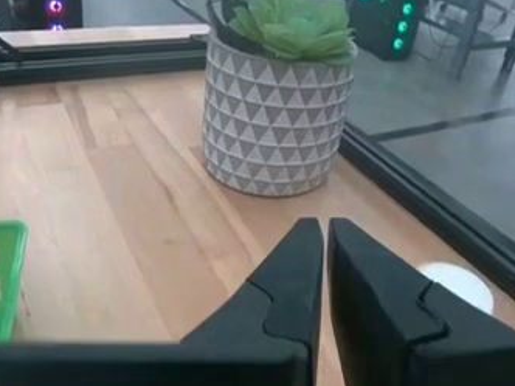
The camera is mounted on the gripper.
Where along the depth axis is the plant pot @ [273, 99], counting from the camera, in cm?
The plant pot @ [273, 99] sits about 40.2 centimetres away.

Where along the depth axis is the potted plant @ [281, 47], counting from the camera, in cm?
The potted plant @ [281, 47] sits about 38.4 centimetres away.

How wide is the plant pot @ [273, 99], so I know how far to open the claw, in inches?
Somewhere near 4.8 inches.

